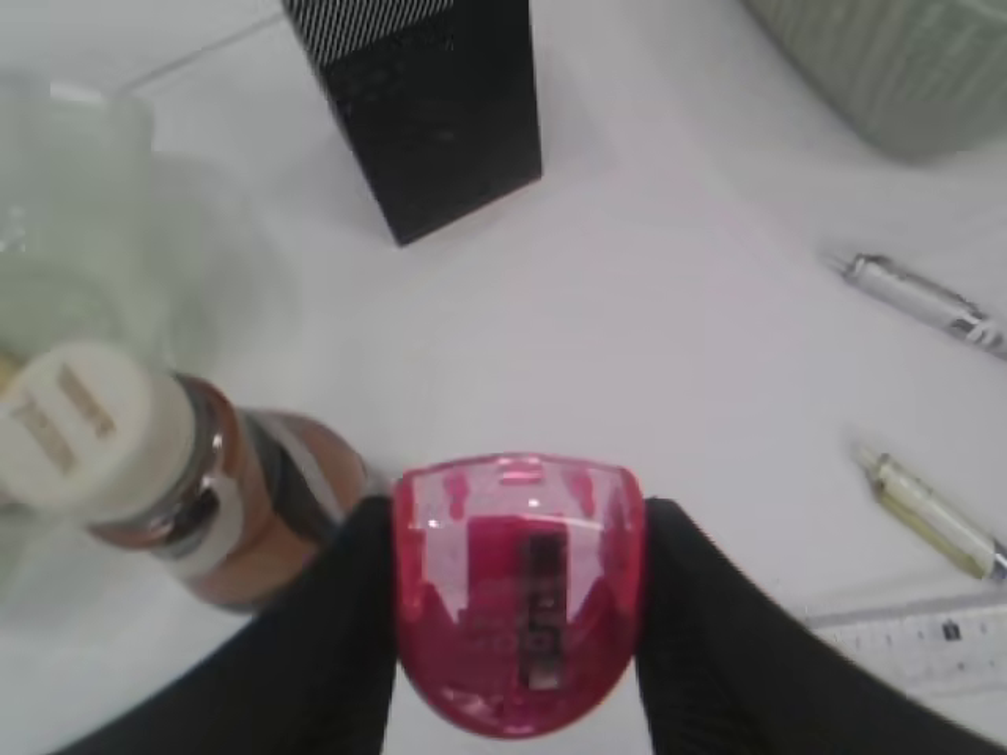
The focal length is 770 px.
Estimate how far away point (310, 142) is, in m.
0.351
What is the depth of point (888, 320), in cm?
29.6
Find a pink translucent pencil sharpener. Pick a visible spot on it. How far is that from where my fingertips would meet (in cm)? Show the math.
Where the fingertips would meet: pixel (518, 555), depth ~ 12.0 cm
Pink translucent pencil sharpener: pixel (520, 546), depth ~ 10.4 cm
Ahead = object depth - fingertip depth = 10.4 - 12.0 = -1.6 cm
Right of the fingertips ~ 0.0 cm
Down from the fingertips ~ -0.6 cm
Straight-line distance = sqrt(ahead**2 + right**2 + down**2) = sqrt((-1.6)**2 + 0.0**2 + (-0.6)**2) = 1.7 cm
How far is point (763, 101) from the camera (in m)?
0.333
